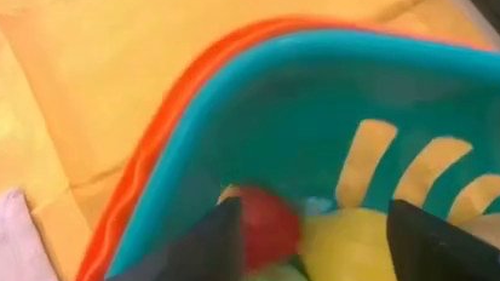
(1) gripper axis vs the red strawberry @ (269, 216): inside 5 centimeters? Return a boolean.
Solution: True
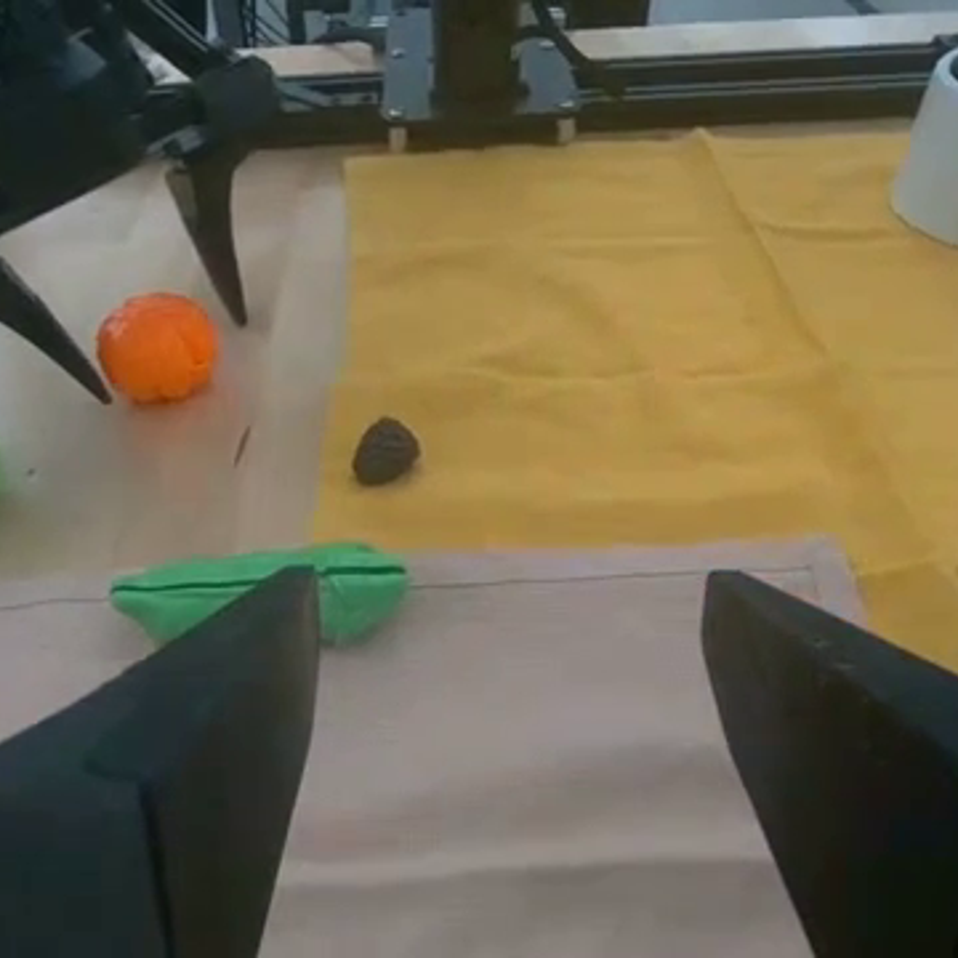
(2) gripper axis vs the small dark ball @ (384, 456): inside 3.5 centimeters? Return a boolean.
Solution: False
